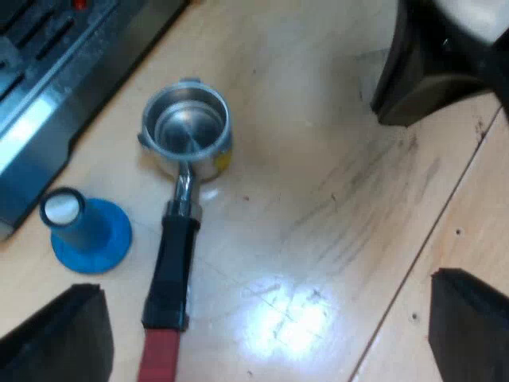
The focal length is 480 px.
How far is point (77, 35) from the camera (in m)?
0.312
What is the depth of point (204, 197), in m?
0.343
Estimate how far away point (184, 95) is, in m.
0.334
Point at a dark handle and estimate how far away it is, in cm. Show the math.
Pixel: (165, 302)
Endpoints: (162, 328), (178, 216)
Apparent size = sqrt((178 - 162)**2 + (328 - 216)**2) = 113 px
True size ~ 7.0 cm
Depth = focal length * true size / apparent size = 480 * 7.0 / 113 = 29.7 cm
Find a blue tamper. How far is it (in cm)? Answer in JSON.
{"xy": [91, 228], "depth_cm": 28.1}
